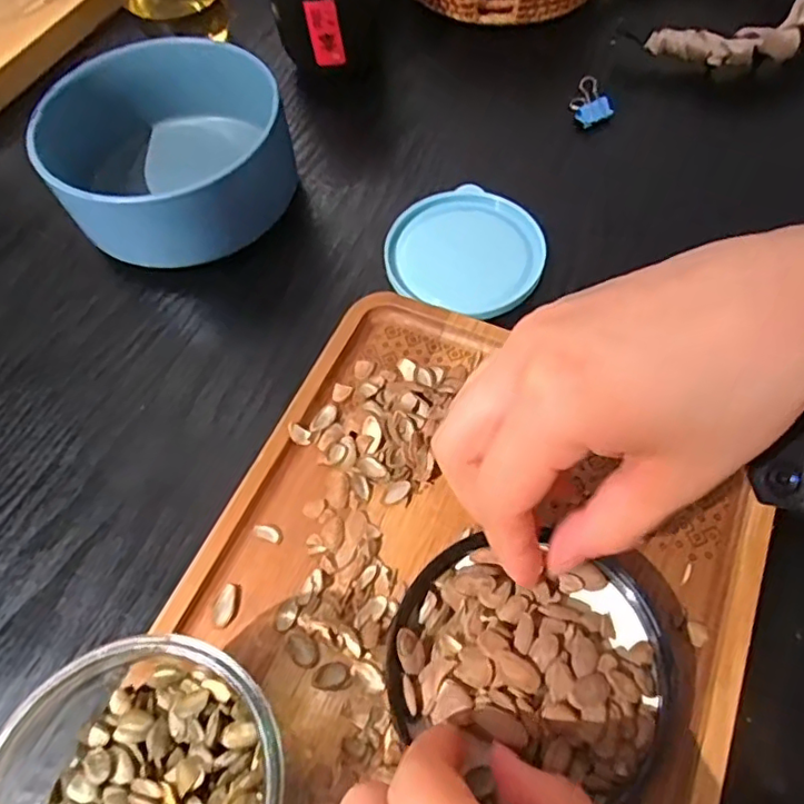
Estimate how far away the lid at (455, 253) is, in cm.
33.7
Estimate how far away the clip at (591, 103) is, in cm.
38.5
